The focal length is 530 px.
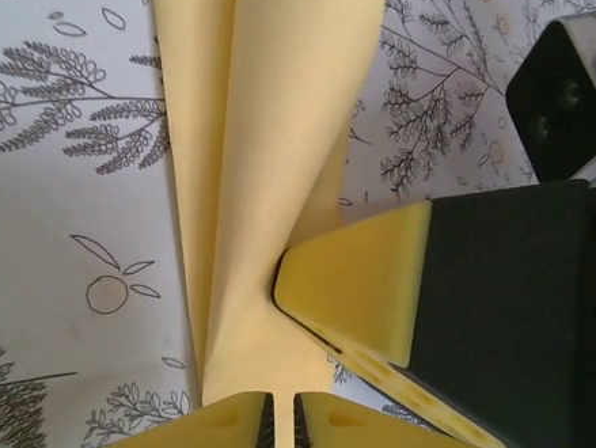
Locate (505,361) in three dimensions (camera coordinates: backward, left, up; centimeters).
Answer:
(-10.0, -3.9, -2.6)

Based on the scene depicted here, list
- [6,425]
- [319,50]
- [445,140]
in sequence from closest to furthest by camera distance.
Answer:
[6,425], [319,50], [445,140]

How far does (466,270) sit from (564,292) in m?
0.019

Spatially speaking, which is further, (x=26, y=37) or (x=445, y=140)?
(x=445, y=140)

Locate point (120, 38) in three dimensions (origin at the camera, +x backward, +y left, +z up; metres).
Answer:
(-0.111, 0.038, 0.040)

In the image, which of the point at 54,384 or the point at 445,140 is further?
the point at 445,140

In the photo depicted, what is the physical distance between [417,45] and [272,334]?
11.1 cm

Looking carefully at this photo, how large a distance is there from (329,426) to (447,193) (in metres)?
0.126

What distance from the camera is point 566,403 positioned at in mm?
99

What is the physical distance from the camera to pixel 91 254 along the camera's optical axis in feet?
0.343

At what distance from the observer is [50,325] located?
99 millimetres

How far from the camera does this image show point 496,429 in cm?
9.7

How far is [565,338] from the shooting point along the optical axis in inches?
4.03

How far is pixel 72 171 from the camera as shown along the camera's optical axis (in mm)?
103

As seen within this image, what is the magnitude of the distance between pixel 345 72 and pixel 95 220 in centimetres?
6.4

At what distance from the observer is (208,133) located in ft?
0.403

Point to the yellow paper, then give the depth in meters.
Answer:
(291, 98), 0.117 meters

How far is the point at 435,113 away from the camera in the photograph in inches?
7.25
